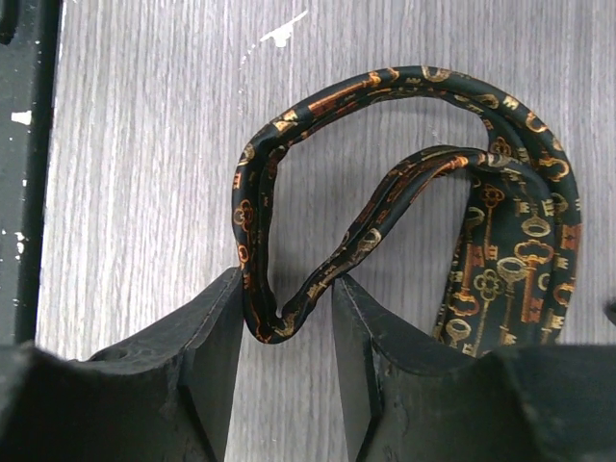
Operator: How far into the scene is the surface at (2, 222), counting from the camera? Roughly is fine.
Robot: Seen from the camera, the surface at (2, 222) lies at a depth of 18 centimeters.
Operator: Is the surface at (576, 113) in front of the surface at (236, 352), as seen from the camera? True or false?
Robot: False.
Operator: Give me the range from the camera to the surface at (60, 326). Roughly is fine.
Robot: The camera sees the surface at (60, 326) at a depth of 18 centimeters.
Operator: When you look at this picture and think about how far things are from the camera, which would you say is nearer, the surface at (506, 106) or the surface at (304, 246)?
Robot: From the camera's viewpoint, the closer of the surface at (506, 106) and the surface at (304, 246) is the surface at (506, 106).
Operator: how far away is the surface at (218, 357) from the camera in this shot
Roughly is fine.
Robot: The surface at (218, 357) is at a depth of 10 centimeters.
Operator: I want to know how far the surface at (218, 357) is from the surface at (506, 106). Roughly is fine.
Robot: In the real scene, the surface at (218, 357) and the surface at (506, 106) are separated by 12 centimeters, point to point.
